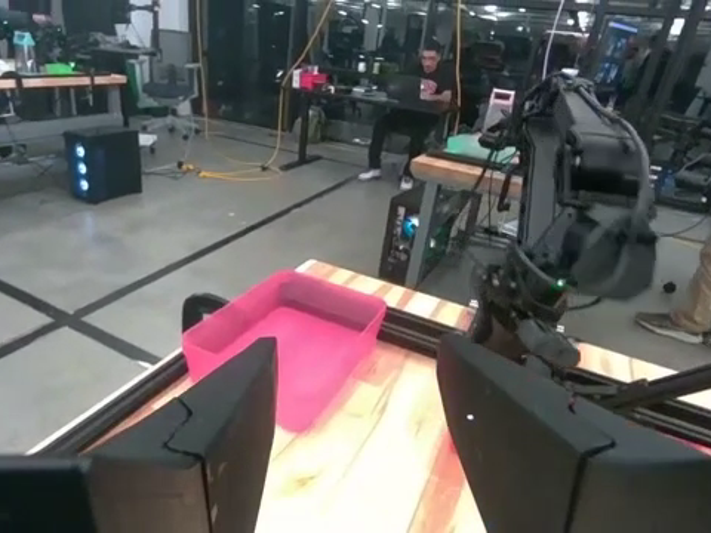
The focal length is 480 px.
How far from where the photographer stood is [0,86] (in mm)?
2917

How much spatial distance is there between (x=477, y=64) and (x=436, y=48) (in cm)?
47.2

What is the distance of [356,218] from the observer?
401.3 cm

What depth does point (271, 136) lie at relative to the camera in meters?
5.993

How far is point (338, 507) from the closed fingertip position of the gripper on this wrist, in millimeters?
429

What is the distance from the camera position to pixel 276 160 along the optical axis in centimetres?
545.3

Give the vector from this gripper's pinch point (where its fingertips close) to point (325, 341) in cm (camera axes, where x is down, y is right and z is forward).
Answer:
(9.5, -5.0, 62.4)

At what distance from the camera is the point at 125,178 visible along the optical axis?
3837 millimetres

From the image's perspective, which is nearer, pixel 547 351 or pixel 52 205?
pixel 547 351

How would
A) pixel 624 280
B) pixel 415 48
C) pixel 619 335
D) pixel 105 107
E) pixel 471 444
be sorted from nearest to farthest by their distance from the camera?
pixel 471 444 → pixel 624 280 → pixel 619 335 → pixel 105 107 → pixel 415 48

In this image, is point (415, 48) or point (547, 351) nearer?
point (547, 351)

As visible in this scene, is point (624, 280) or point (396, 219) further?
point (396, 219)

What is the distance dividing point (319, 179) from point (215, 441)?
5.042 m

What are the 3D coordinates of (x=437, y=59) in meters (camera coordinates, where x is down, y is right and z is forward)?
(-1.939, 0.760, 4.571)

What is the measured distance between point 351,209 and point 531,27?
222.0 centimetres

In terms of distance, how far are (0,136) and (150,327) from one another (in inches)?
82.46

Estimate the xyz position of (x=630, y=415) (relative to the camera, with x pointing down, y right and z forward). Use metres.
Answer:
(0.198, 0.362, 0.656)

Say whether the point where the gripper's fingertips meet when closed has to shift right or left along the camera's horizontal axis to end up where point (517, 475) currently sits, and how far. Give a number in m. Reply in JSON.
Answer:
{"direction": "right", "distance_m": 0.023}

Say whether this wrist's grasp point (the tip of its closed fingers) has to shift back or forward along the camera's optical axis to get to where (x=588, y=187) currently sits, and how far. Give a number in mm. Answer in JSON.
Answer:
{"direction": "forward", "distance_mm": 368}

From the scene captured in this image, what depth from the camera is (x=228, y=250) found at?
315.3 centimetres

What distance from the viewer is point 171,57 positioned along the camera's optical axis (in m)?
5.296

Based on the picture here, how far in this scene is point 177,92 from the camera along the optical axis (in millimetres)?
5463

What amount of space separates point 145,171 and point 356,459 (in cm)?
470.0

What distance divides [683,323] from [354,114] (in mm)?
4117

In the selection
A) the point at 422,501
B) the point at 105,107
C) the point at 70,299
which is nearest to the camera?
the point at 422,501

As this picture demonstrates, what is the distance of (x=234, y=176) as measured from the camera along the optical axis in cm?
472.8

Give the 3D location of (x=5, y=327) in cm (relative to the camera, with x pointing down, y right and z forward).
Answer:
(28.6, -162.9, 209.1)
